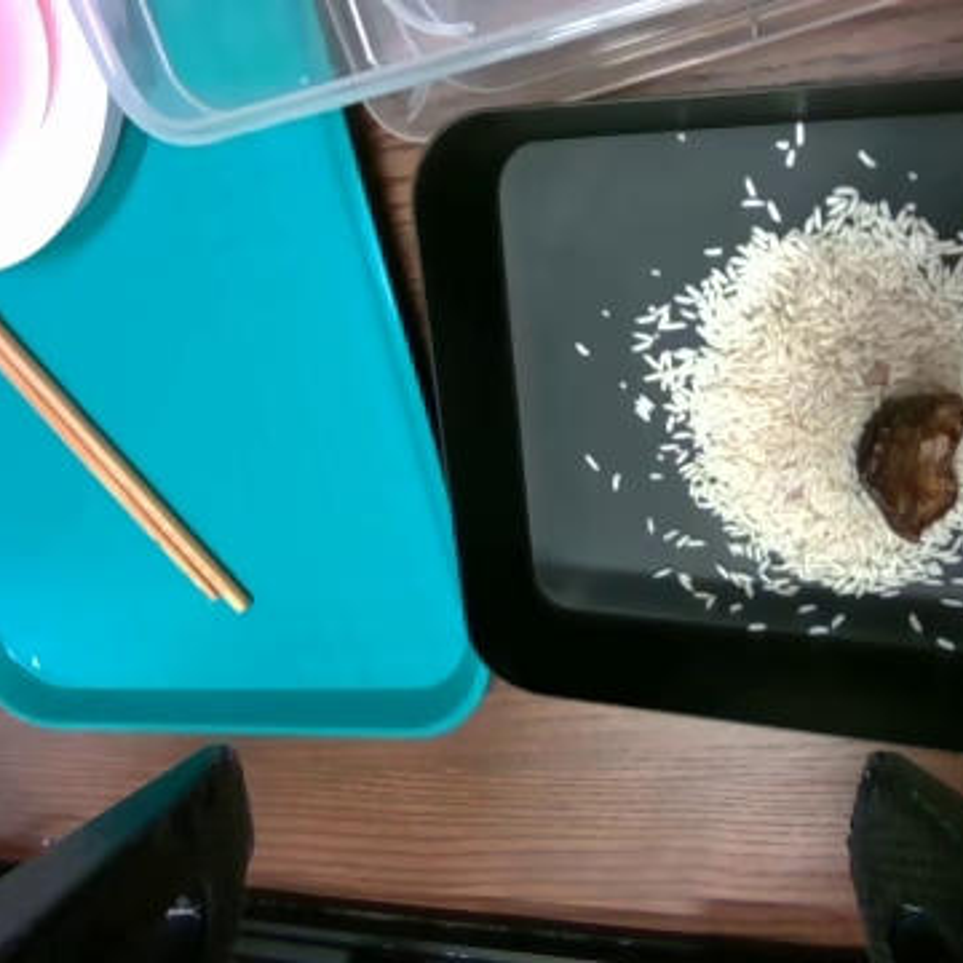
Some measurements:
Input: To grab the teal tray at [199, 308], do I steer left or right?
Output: left
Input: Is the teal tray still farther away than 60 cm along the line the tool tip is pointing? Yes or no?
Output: no
